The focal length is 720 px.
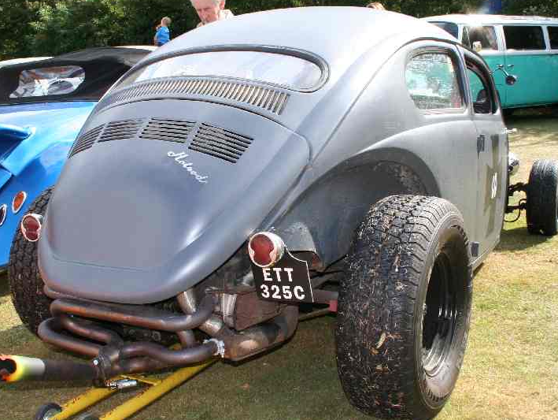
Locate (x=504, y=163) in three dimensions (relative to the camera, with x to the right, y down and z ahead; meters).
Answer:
(1.41, -0.29, 4.48)

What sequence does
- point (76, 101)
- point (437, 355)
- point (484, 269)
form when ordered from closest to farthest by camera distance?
1. point (437, 355)
2. point (484, 269)
3. point (76, 101)

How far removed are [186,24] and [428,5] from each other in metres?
9.49

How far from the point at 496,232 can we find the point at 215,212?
2538 millimetres

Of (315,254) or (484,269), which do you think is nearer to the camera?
(315,254)

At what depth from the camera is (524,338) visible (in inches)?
144

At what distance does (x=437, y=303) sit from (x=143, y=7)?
25387mm

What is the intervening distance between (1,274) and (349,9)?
3284 millimetres

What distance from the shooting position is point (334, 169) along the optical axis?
107 inches

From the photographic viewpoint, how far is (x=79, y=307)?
2.63 metres

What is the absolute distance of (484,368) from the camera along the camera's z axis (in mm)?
3355

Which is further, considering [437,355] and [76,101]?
[76,101]

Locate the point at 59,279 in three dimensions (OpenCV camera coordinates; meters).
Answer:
(-0.78, 0.25, 2.57)

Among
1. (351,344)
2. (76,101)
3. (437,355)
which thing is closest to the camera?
(351,344)

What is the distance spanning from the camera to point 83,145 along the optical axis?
3026 millimetres

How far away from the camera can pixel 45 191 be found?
3546 millimetres

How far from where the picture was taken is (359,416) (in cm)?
299

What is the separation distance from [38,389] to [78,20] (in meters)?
27.3

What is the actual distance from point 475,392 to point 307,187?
1259 mm

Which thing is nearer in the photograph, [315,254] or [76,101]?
[315,254]

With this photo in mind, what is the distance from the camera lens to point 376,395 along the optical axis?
8.40ft

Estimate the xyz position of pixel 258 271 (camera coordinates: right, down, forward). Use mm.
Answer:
(-71, 214, 2496)

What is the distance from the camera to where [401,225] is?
8.69 ft
